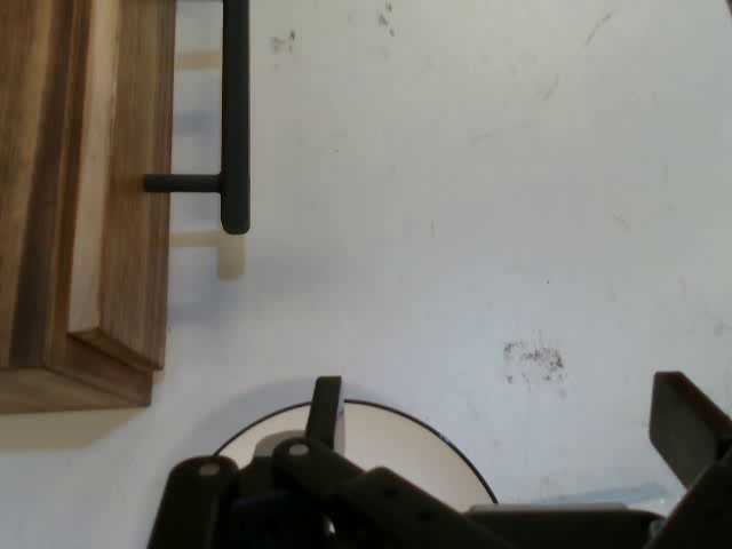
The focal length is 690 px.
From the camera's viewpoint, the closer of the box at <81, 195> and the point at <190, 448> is the box at <81, 195>.
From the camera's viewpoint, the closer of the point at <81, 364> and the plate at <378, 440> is the point at <81, 364>.
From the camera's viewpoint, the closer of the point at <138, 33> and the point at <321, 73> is the point at <138, 33>.
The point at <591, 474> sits 39.5cm from the camera.
